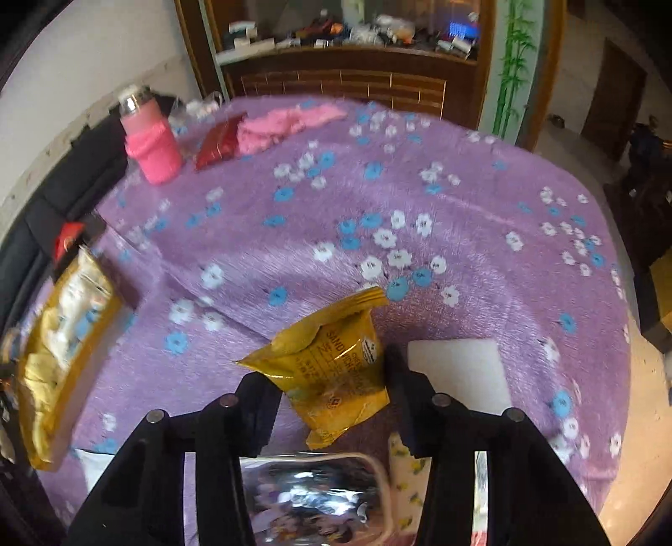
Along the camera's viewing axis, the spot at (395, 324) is 197 mm out.
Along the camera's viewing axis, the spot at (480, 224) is 244 mm out.
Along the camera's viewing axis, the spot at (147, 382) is 178 mm out.
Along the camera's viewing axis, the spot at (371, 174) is 294 mm out.
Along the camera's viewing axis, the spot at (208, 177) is 333 mm out.
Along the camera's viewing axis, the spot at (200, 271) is 236 mm out.
